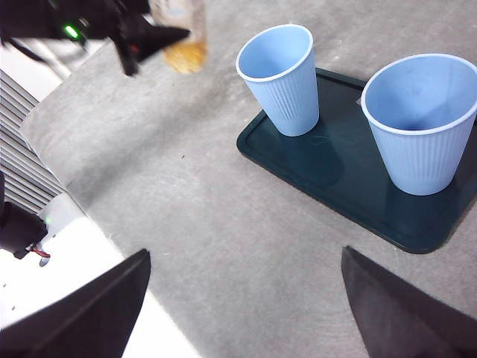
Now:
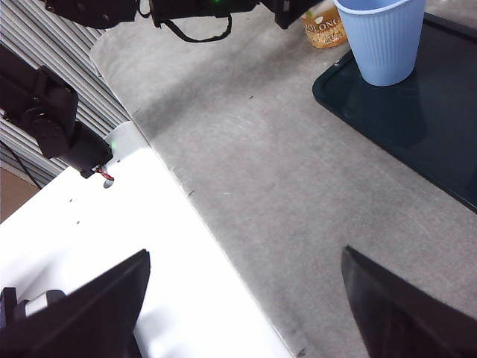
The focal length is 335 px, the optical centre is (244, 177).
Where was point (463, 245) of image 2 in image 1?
hidden
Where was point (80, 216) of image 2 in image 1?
[16, 301]
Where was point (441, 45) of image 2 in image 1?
[339, 96]
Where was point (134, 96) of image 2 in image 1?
[67, 167]
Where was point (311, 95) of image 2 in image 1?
[236, 149]
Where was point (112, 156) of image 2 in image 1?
[46, 232]
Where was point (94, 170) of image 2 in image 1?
[28, 249]
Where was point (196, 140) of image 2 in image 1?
[133, 204]
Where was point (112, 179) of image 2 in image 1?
[48, 256]
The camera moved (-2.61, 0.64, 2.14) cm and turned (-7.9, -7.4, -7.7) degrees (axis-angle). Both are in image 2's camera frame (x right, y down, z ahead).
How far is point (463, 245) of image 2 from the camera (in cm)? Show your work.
Match in image 1: hidden, so can't triangulate
Depth ≈ 27.0 cm
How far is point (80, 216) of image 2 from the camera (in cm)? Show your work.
Match in image 1: (16, 301)
Lens distortion: small
With the camera's turn undone = (16, 301) rotated by (7.9, 7.4, 7.7) degrees = (71, 219)
Disparity in x = 71 - 80 = -9 px, too small to triangulate
Depth ≈ 48.2 cm
